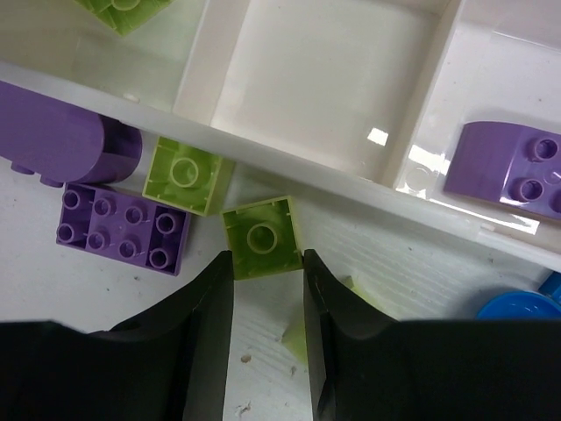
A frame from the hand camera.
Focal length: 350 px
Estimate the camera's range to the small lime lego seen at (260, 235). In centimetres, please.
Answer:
About 14.9 centimetres
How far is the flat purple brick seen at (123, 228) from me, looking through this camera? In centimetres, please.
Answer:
About 16.0 centimetres
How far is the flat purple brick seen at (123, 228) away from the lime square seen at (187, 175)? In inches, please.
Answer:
About 1.6 inches
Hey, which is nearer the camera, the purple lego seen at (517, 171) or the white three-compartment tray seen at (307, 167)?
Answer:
The white three-compartment tray
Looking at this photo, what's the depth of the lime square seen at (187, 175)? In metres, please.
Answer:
About 0.154 metres
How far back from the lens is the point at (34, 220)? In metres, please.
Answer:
About 0.186 metres
